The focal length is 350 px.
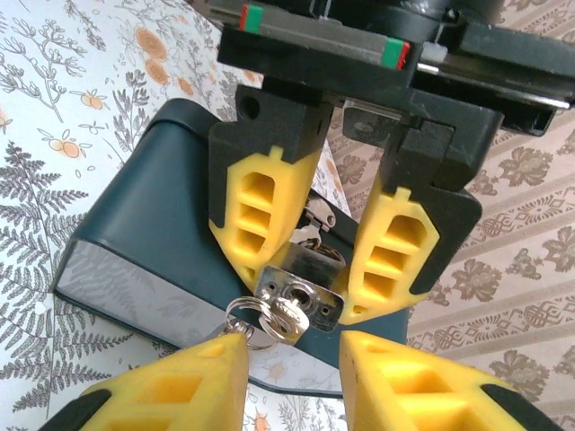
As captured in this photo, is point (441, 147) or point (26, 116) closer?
point (441, 147)

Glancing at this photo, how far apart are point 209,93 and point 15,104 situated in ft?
0.790

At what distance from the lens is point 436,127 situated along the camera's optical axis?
0.267 feet

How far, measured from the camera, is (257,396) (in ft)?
0.981

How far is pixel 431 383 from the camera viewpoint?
0.230ft

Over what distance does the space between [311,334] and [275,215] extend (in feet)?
0.233

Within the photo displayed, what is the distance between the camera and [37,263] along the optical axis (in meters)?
0.205

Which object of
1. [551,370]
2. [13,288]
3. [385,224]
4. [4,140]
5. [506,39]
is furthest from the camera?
[551,370]

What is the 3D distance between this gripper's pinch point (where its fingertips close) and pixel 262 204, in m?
0.043

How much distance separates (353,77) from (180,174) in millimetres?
83

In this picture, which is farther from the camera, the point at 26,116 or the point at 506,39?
the point at 26,116

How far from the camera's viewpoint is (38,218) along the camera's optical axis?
215mm

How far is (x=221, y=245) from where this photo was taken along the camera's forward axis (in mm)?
126

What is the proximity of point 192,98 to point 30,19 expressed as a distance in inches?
6.48

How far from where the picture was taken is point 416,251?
10.1cm

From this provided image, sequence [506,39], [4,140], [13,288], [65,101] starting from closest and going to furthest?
1. [506,39]
2. [13,288]
3. [4,140]
4. [65,101]

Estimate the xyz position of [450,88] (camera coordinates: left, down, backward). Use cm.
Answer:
(-3.8, -3.0, -8.3)

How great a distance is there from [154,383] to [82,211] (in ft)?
0.692

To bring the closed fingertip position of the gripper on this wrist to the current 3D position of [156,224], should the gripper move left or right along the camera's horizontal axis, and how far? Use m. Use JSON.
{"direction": "left", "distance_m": 0.050}

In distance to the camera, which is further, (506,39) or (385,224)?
(385,224)

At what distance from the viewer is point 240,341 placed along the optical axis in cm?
8.5

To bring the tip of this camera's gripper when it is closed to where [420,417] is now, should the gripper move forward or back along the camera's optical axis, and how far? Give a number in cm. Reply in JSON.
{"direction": "back", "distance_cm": 3.4}

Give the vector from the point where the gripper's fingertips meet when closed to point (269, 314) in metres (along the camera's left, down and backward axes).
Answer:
(0.009, -0.001, -0.030)

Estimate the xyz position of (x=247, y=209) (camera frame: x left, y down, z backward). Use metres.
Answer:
(0.014, -0.002, -0.115)

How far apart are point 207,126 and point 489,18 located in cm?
10.9

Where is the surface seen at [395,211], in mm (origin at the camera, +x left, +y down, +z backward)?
(-29, -1, -95)

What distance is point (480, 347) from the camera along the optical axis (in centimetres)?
52.8
